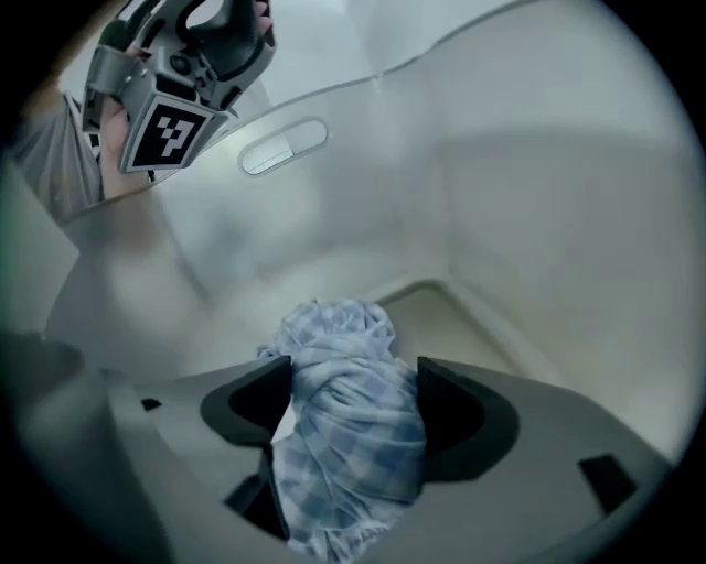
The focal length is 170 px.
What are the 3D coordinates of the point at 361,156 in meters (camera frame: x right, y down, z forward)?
(0.016, -0.233, 0.271)

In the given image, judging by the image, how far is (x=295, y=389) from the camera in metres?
0.07

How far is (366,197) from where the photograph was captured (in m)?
0.31

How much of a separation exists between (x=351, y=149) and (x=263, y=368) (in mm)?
347

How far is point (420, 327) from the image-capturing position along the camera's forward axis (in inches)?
9.70

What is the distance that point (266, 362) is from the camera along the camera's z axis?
0.07 metres

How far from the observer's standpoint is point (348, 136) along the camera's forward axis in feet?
0.81

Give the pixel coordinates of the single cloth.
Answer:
(353,386)

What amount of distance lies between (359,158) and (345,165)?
29 millimetres

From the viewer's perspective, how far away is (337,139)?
0.25m

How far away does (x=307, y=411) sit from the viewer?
6.8 cm

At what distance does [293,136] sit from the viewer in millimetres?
233

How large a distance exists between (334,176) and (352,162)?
1.70 inches

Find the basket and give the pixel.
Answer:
(530, 219)

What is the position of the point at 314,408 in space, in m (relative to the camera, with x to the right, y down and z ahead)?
(-0.018, 0.061, 0.068)
